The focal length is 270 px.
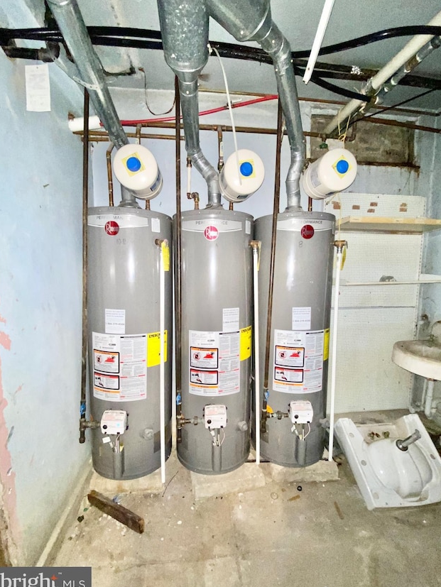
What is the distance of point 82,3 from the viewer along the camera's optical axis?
3.74 ft

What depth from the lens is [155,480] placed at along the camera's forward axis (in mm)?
1465

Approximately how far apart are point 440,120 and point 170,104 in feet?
6.58

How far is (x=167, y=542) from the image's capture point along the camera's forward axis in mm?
1207

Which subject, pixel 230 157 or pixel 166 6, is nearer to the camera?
pixel 166 6

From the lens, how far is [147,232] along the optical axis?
1.38 m

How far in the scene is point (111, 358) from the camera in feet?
4.50

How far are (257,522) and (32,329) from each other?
1.38 m

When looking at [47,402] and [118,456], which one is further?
[118,456]

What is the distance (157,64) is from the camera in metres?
1.50

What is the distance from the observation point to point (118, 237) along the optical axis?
1351 mm

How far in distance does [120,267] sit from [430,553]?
77.6 inches

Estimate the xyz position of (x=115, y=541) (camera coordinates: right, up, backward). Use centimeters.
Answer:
(-48, -114, -120)

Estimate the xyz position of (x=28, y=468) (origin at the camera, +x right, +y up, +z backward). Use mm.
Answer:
(-742, -677, -1018)

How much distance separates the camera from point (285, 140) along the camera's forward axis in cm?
189

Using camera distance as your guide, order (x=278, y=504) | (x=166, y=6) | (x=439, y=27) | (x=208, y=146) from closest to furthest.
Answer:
1. (x=166, y=6)
2. (x=439, y=27)
3. (x=278, y=504)
4. (x=208, y=146)

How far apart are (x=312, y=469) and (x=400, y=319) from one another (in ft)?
4.36

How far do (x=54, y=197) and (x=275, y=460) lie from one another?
1.86 metres

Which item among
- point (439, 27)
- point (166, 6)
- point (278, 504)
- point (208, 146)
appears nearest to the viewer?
point (166, 6)

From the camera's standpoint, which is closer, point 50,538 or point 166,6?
point 166,6

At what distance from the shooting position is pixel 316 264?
1.47m

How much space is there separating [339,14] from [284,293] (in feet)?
4.29

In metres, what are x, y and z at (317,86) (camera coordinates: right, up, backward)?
(0.62, 1.32, -1.72)
